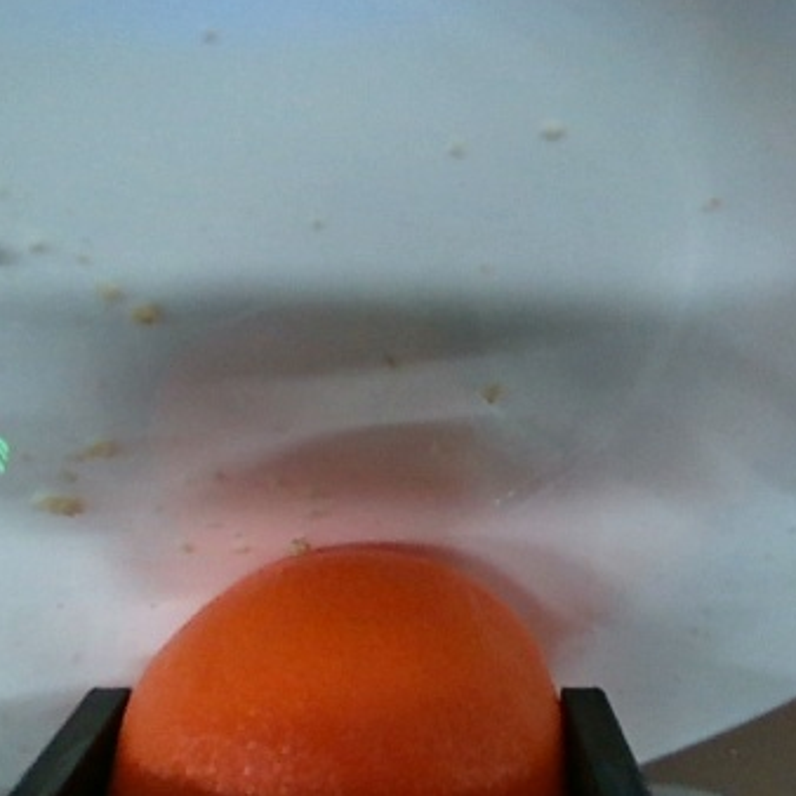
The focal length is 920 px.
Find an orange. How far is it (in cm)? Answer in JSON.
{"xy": [340, 761], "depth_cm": 11.7}
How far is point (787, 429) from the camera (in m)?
0.165
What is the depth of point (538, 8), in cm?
13.9
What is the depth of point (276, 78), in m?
0.140
